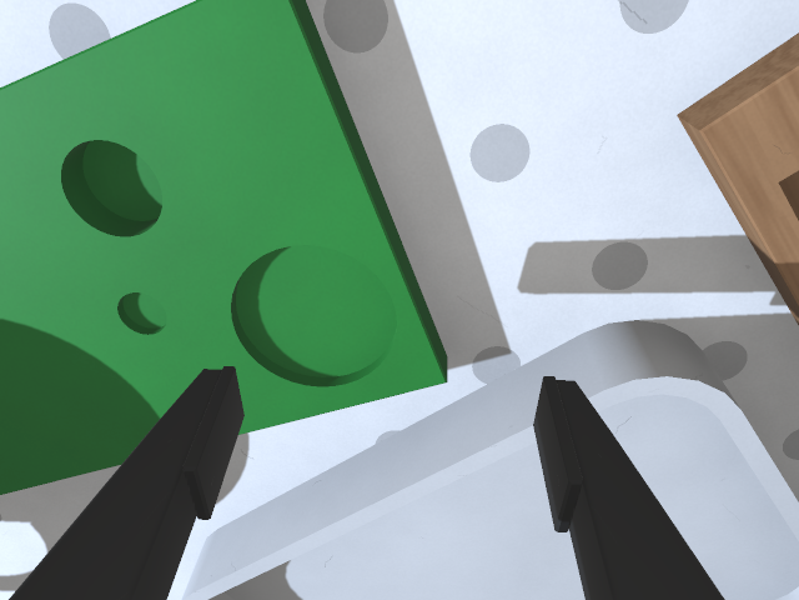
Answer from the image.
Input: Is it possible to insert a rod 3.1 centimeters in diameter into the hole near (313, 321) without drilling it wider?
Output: yes
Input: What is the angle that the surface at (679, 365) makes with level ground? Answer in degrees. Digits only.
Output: 90
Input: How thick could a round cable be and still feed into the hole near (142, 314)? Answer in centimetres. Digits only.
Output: 1.3
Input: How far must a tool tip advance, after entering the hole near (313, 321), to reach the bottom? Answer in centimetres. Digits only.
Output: 0.4
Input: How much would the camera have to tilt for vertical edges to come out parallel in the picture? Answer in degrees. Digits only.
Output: 59
